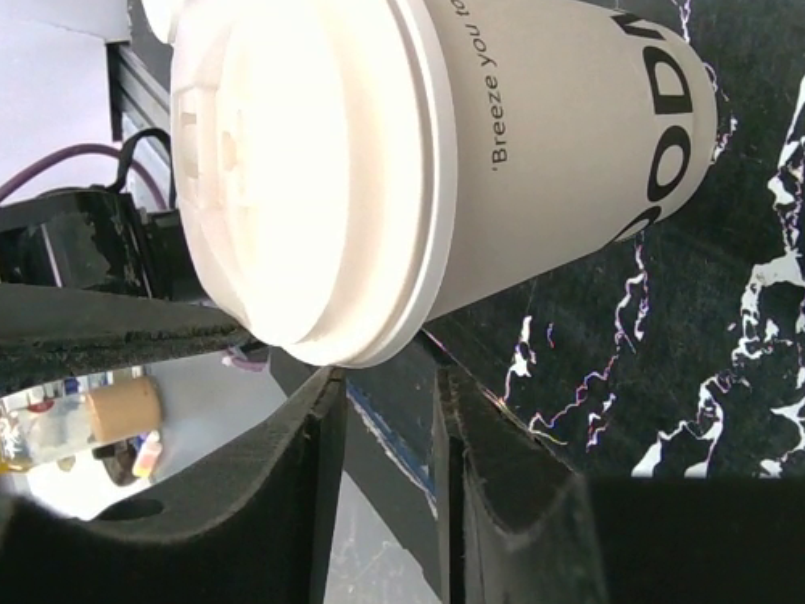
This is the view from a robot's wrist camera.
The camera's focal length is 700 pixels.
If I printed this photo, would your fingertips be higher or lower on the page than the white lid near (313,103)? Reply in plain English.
In the photo, the fingertips appear lower than the white lid near (313,103).
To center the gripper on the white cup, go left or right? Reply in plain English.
I'm going with right.
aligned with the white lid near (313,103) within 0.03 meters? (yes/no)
No.
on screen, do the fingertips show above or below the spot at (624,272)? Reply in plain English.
The fingertips appear below the spot at (624,272) in the image.
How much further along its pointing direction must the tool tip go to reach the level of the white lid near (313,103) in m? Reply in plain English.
Still 0.02 meters.
